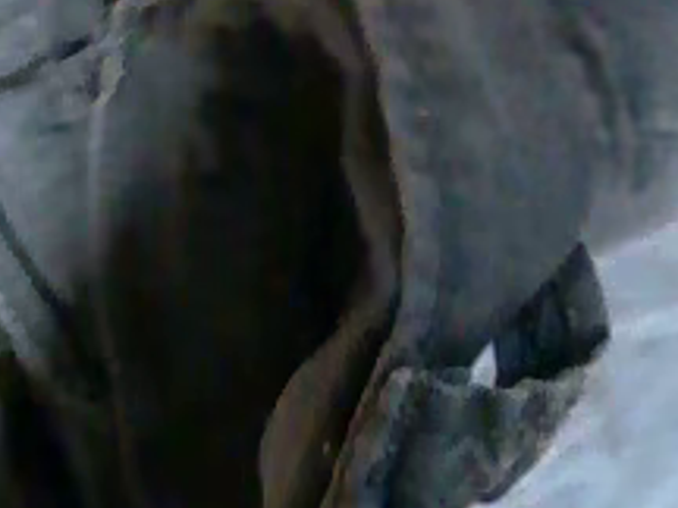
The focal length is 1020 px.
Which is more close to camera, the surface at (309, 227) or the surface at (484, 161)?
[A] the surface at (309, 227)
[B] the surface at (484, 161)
[B]
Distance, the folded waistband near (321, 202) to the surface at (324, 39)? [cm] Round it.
3 cm
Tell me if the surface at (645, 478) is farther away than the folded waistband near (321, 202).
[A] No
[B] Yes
[B]
